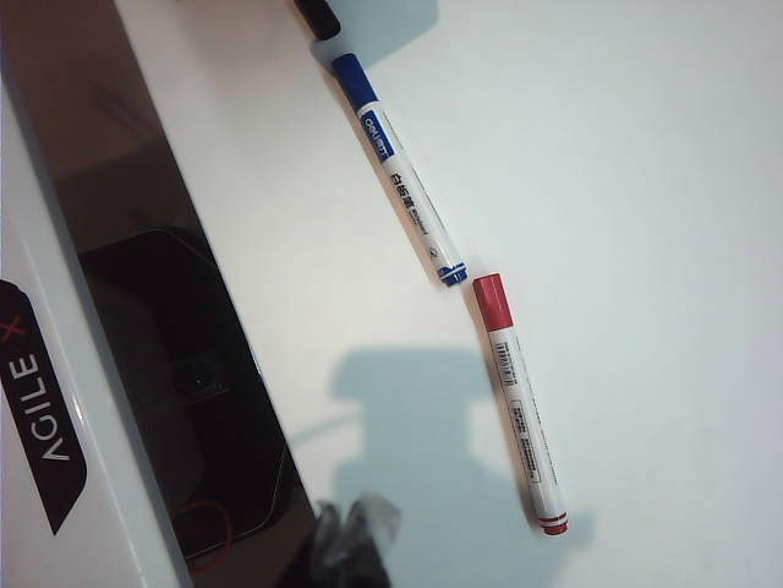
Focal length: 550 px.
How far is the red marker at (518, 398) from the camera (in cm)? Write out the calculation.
Physical span ≈ 14.5 cm
Edge pixels: (485, 276), (556, 533)
Span in the image = √((556 - 485)² + (533 - 276)²) = 267 px
Distance from the camera = focal length × physical span / span in the image = 550 × 14.5 / 267 = 29.9 cm
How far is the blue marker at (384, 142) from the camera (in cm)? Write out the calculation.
Physical span ≈ 14.5 cm
Edge pixels: (340, 56), (457, 282)
Span in the image = √((457 - 340)² + (282 - 56)²) = 254 px
Distance from the camera = focal length × physical span / span in the image = 550 × 14.5 / 254 = 31.4 cm
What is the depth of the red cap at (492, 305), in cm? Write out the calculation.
Physical span ≈ 3.1 cm
Edge pixels: (485, 276), (499, 329)
Span in the image = √((499 - 485)² + (329 - 276)²) = 55 px
Distance from the camera = focal length × physical span / span in the image = 550 × 3.1 / 55 = 31.0 cm
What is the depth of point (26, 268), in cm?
30.7
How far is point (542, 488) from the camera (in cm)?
30.6
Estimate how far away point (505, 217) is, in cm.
33.2
